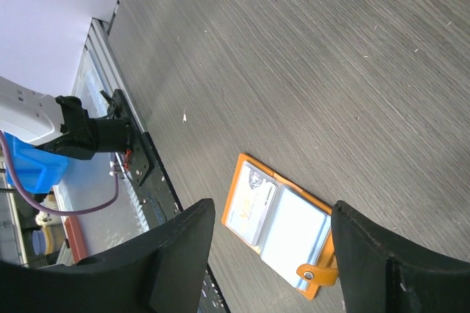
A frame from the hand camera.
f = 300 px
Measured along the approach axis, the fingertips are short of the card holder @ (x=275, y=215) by 9.4 centimeters.
